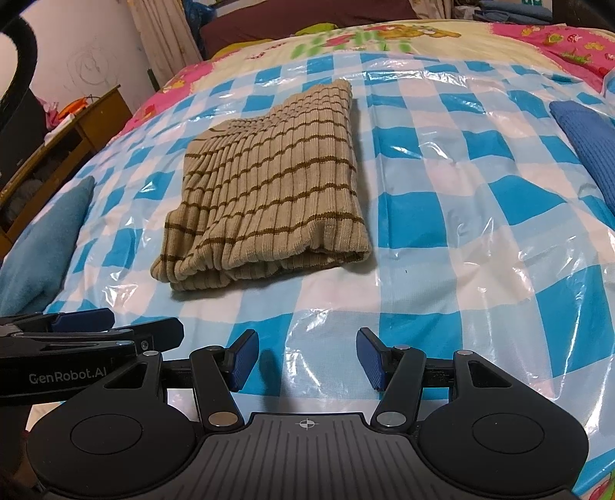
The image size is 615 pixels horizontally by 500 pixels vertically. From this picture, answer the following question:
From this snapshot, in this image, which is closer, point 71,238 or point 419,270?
point 419,270

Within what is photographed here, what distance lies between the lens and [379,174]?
0.248m

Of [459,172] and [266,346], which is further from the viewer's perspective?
[459,172]

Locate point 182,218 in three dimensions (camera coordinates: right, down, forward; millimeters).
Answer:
(-107, -40, 224)

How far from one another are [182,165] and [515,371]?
43.8 cm

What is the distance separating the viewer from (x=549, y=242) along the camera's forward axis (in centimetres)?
13.7

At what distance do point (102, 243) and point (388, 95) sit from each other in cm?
44.9

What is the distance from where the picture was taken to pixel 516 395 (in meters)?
0.054

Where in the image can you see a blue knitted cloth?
[588,146]

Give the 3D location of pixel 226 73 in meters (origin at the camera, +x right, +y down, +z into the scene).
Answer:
(-0.250, -0.582, 0.699)

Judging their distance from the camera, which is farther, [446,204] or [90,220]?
[90,220]

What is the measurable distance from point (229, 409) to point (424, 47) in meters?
0.757

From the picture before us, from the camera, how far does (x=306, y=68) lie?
47.1cm

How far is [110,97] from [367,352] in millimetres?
1697

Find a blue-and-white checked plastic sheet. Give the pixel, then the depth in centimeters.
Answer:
(461, 215), 19.6 centimeters

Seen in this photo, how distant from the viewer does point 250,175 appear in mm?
239

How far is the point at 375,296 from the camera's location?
17.9 cm

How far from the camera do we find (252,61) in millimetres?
717

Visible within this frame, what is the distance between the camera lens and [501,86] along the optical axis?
0.934ft

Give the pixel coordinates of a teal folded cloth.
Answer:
(42, 239)
